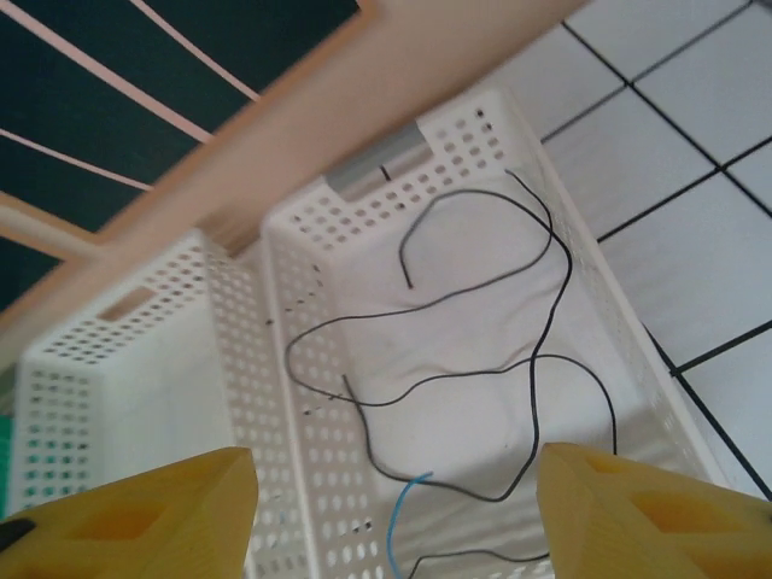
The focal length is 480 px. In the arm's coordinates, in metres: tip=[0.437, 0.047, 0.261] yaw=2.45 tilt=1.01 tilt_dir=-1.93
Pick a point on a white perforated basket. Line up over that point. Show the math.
White perforated basket: at (296, 398)
Spot straight below the gripper: (583, 508)
Error right in the image ≈ -0.153 m
Error up in the image ≈ 0.068 m
Image right, in the arm's axes = (cos(yaw), sin(yaw)) = (cos(2.45), sin(2.45)) = (-0.770, 0.638)
Image up, in the arm's axes = (-sin(yaw), cos(yaw)) = (-0.638, -0.770)
Move = error right × image right + error up × image up = -0.153 × (-0.770, 0.638) + 0.068 × (-0.638, -0.770) = (0.074, -0.150) m
Target = tip + move = (0.437, 0.047) + (0.074, -0.150) = (0.511, -0.103) m
Distance to move = √(0.074² + (-0.150)²) = 0.167 m
Already lined up (within 0.02 m)? 0.167 ≥ 0.02, so no
